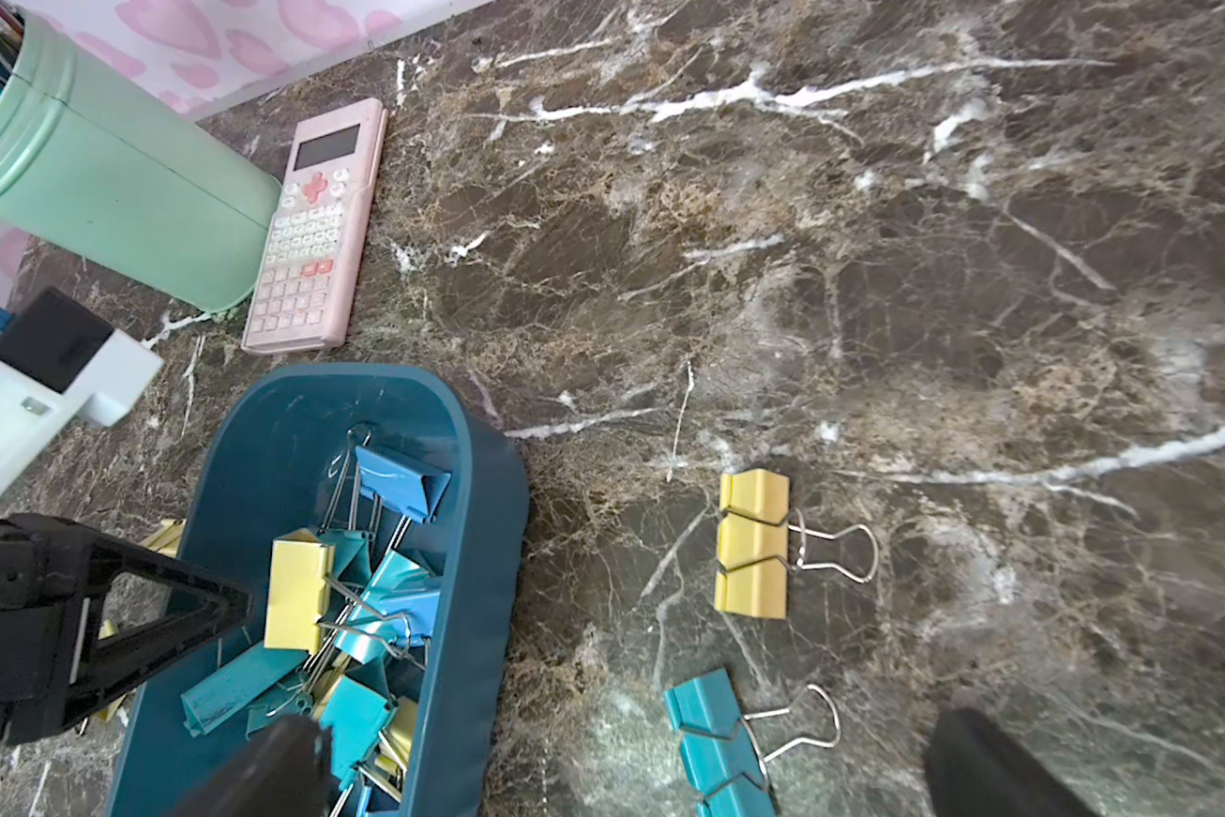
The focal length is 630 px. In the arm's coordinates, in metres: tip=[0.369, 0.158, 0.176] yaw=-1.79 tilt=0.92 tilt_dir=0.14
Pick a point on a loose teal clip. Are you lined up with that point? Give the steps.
Loose teal clip: pixel (718, 758)
Going straight down, the gripper lands at: (807, 700)
Gap right in the picture ≈ -0.028 m
Gap up in the picture ≈ -0.017 m
Picture right, in the arm's axes = (cos(yaw), sin(yaw)) = (cos(-1.79), sin(-1.79)) = (-0.217, -0.976)
Picture up, in the arm's axes = (-sin(yaw), cos(yaw)) = (0.976, -0.217)
Move = gap right · picture right + gap up · picture up = -0.028 · (-0.217, -0.976) + (-0.017) · (0.976, -0.217) = (-0.011, 0.031) m
New position = tip + move = (0.369, 0.158) + (-0.011, 0.031) = (0.358, 0.189) m
Distance to move = √((-0.011)² + 0.031²) = 0.033 m
Lined up (within 0.02 m)? 0.033 ≥ 0.02, so no
